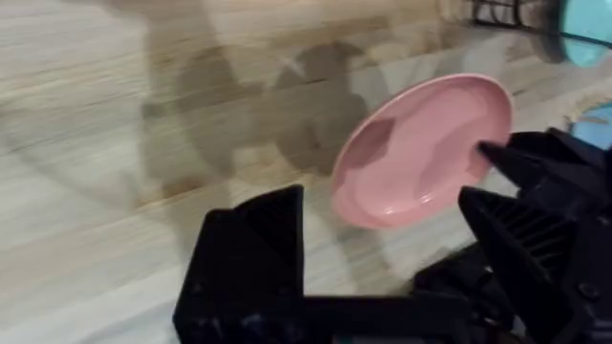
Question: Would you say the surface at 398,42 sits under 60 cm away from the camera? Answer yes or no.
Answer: yes

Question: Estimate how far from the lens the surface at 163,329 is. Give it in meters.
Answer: 0.457

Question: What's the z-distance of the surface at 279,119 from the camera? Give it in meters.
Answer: 0.440

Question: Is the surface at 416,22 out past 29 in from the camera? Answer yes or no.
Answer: no

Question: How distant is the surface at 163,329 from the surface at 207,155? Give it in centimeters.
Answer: 24.0

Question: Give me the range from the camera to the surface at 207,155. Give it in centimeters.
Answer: 41.3

